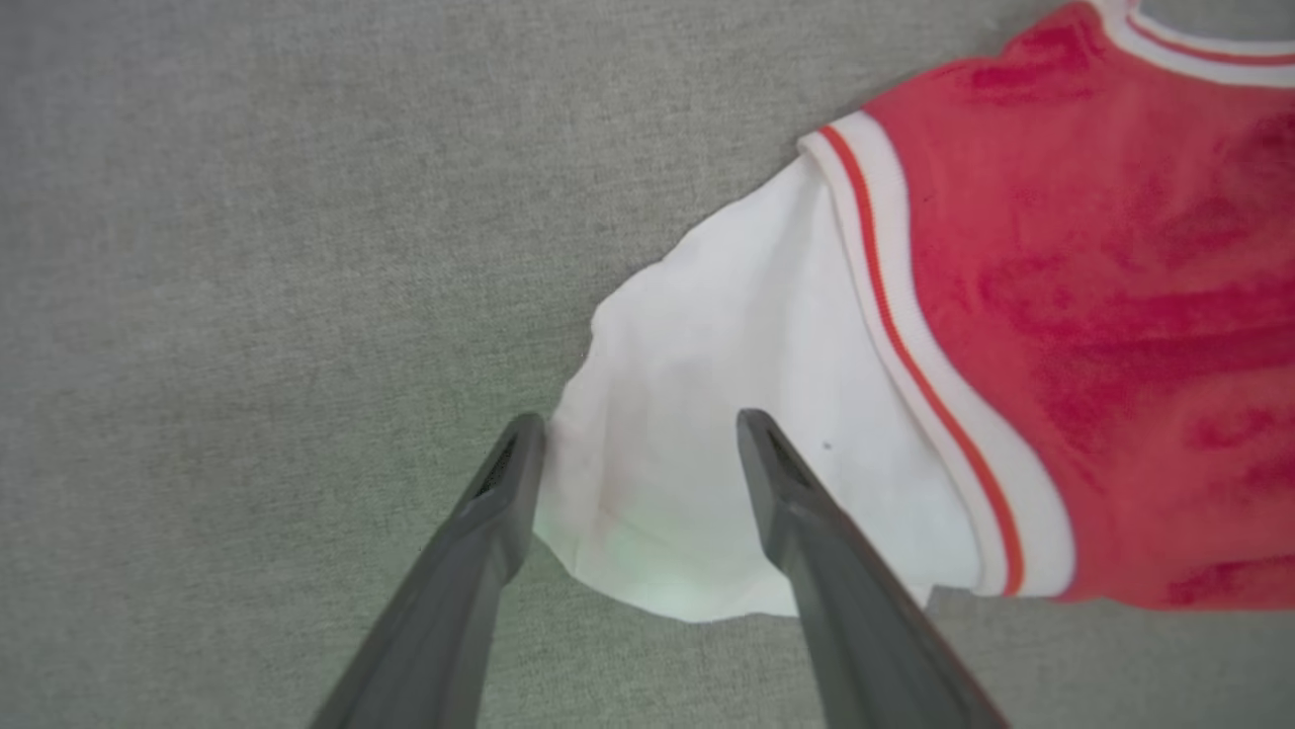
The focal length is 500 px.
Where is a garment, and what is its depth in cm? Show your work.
Position in the image: (1049, 188)
Opposite edges: (911, 80), (922, 584)
Apparent size = √((922 − 911)² + (584 − 80)²) = 504 px
True size ≈ 13.3 cm
Distance from the camera = focal length × true size ÷ apparent size = 500 × 13.3 ÷ 504 = 13.2 cm
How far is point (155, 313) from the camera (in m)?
0.131
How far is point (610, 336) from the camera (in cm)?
12.7
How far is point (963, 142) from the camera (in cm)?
12.9
